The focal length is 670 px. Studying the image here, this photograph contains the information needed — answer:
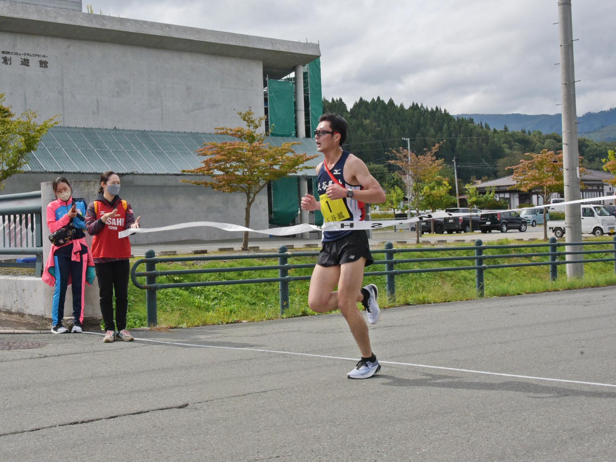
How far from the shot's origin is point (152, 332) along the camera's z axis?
8.71 meters

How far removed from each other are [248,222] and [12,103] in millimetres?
13028

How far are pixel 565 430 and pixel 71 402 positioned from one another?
338cm

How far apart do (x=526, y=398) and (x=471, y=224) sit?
41.5m

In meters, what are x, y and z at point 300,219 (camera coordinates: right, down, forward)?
(-0.50, -0.74, 44.13)

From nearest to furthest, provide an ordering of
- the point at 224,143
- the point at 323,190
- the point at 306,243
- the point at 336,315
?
the point at 323,190, the point at 336,315, the point at 224,143, the point at 306,243

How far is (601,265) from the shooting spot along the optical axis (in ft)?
87.6

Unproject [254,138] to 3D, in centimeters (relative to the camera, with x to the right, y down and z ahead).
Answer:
(-243, -417, 3021)

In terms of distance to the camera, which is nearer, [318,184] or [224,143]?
[318,184]

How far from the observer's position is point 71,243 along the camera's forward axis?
8440 millimetres

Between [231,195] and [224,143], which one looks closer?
[224,143]

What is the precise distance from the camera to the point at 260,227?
4141 centimetres

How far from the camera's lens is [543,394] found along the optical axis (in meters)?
4.84

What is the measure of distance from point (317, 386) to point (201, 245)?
98.3 ft

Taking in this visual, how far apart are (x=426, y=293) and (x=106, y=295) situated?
696 centimetres

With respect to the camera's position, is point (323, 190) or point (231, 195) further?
point (231, 195)

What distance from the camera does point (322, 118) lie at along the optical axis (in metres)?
5.70

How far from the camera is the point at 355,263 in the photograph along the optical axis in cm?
543

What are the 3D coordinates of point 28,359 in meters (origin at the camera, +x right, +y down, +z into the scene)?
(-2.76, 1.27, 6.63)

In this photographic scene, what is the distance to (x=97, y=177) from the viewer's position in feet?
111

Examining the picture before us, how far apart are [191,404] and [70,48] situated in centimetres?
3392

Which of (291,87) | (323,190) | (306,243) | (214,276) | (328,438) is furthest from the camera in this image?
(291,87)

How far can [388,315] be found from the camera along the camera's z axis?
10.4m
